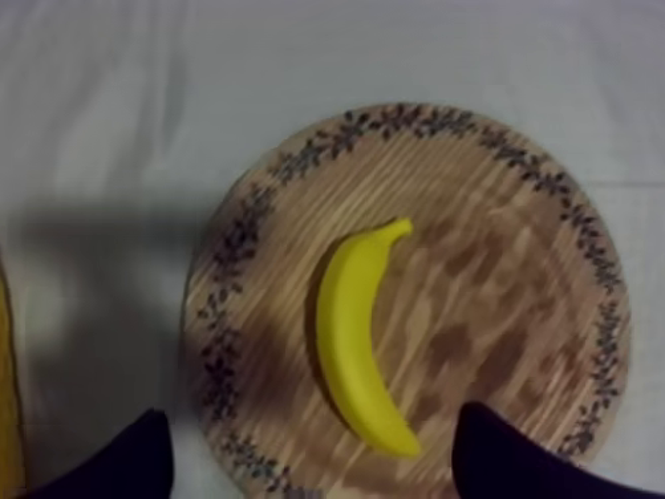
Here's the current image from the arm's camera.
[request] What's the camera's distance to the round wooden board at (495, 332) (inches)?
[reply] 14.5
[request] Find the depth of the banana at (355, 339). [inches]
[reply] 12.9
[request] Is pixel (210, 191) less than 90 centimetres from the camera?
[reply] yes
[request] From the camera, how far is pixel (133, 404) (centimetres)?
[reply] 33.2
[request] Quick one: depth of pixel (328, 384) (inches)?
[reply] 12.9
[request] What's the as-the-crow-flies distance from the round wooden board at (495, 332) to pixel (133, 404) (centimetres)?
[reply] 26.9
